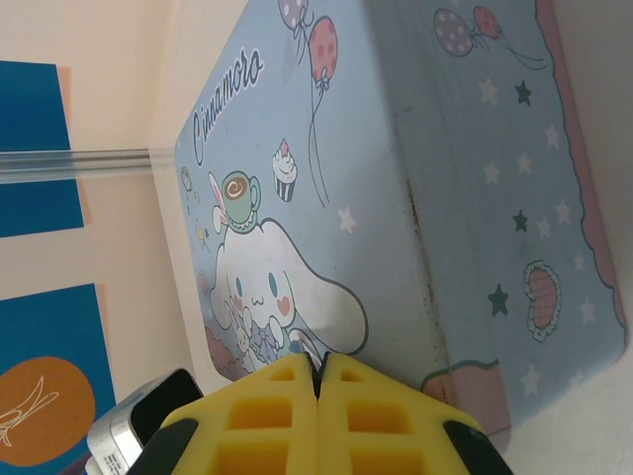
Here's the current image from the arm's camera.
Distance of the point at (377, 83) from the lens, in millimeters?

77 millimeters.

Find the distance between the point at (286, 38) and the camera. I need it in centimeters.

10.3 centimeters.

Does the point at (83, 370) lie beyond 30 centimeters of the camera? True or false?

True.

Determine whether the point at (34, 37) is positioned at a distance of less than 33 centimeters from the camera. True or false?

False.

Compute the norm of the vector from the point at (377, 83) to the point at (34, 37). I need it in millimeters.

552 millimeters.

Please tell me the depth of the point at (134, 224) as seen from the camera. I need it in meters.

0.761 meters.

